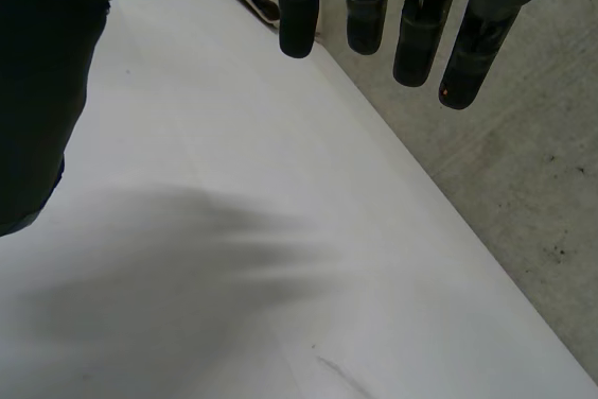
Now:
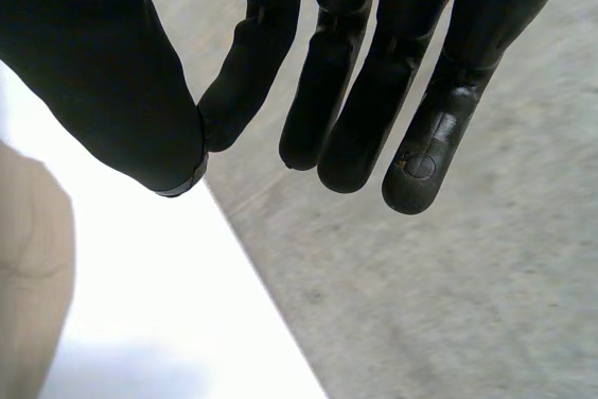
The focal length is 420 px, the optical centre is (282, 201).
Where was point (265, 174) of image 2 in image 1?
[477, 123]
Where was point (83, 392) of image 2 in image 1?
[392, 288]
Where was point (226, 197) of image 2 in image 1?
[428, 155]
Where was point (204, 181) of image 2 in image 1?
[401, 141]
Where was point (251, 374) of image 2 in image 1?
[516, 325]
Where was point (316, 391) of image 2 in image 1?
[576, 366]
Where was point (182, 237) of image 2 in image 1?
[407, 180]
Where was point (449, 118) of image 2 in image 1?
moved
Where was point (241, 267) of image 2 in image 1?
[461, 223]
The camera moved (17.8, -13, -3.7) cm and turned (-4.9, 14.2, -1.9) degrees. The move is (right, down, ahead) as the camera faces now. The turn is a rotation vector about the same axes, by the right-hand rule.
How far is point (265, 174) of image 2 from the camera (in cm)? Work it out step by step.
Same point in image 1: (477, 123)
Lens distortion: small
With the camera's turn undone = (477, 123) rotated by (4.9, -14.2, 1.9) degrees = (367, 97)
Disparity in x = 367 − 265 = 102 px
Pixels from centre = 367 − 282 = 85 px
Depth = (focal length × move right − pixels from centre × move ahead) ÷ disparity = (420 × 17.8 − 85 × (-3.7)) ÷ 102 = (7476 − (-314.5)) ÷ 102 = 7790.5 ÷ 102 = 76.4 cm
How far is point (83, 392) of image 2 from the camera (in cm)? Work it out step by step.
Same point in image 1: (392, 288)
Lens distortion: small
With the camera's turn undone = (392, 288) rotated by (4.9, -14.2, 1.9) degrees = (282, 251)
Disparity in x = 282 − 83 = 199 px
Pixels from centre = 282 − 282 = 0 px
Depth = (focal length × move right − pixels from centre × move ahead) ÷ disparity = (420 × 17.8 − 0 × (-3.7)) ÷ 199 = (7476 − 0) ÷ 199 = 7476 ÷ 199 = 37.6 cm
